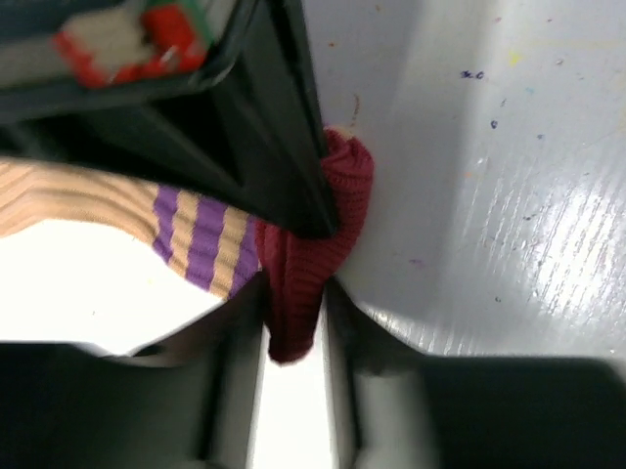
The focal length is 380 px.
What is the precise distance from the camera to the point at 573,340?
0.401ft

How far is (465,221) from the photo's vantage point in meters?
0.126

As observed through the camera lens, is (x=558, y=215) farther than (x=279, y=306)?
No

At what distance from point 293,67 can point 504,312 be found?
10.3 cm

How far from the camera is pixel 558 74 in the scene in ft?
0.344

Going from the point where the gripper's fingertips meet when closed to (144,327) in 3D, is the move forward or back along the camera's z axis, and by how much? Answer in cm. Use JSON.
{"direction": "forward", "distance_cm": 5.8}

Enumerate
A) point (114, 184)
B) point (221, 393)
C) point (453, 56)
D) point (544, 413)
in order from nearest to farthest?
point (544, 413) < point (221, 393) < point (453, 56) < point (114, 184)

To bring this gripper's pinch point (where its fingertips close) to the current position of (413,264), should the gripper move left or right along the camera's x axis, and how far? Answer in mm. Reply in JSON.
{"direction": "right", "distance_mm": 42}

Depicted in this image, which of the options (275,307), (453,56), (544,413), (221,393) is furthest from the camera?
(275,307)

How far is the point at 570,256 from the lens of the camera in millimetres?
116

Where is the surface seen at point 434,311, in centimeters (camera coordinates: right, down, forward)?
(4.5, 2.7, 13.8)

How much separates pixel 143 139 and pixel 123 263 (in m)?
0.128

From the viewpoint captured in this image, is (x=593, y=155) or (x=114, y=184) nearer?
(x=593, y=155)

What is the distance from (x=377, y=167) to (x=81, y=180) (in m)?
0.137

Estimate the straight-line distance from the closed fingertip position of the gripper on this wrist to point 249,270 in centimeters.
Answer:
2.1

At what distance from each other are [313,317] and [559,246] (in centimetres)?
8.4

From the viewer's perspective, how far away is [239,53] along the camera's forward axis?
5.9cm

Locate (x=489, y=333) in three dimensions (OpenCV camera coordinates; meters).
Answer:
(0.062, 0.034, 0.133)

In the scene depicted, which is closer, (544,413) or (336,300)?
(544,413)

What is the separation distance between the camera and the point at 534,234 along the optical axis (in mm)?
118

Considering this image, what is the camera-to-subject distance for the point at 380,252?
0.140 meters

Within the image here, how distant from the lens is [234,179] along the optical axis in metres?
0.101

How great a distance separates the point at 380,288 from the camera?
145 mm

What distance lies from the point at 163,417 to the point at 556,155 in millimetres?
119

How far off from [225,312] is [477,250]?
8.3 centimetres

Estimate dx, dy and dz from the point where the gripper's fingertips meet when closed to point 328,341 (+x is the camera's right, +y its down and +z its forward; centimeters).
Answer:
(1.3, 2.5, 0.6)

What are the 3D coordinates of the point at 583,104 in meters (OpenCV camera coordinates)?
(0.075, -0.037, 0.104)
